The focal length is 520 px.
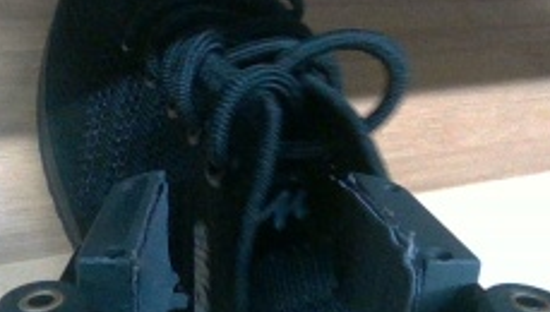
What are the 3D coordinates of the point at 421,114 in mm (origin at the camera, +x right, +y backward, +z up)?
(74, -283, 21)

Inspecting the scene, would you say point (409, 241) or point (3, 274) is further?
point (3, 274)

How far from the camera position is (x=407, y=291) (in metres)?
0.078

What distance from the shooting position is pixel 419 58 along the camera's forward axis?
306 mm

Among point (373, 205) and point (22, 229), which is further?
point (22, 229)

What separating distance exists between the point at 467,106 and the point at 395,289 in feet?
0.771

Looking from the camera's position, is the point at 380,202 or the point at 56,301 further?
the point at 380,202

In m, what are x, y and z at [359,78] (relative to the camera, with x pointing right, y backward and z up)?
(0.042, -0.283, 0.040)

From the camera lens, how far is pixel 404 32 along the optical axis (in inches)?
12.39

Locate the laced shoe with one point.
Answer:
(202, 116)

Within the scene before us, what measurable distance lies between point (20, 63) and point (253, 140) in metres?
0.168

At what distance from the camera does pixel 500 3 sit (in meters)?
0.356

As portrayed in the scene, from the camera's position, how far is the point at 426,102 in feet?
0.948

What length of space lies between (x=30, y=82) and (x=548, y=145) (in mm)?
266

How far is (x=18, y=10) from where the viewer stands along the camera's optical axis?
24.3cm

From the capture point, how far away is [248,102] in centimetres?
11.2

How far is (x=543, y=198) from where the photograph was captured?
27.4 centimetres

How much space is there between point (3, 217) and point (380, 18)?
231 mm
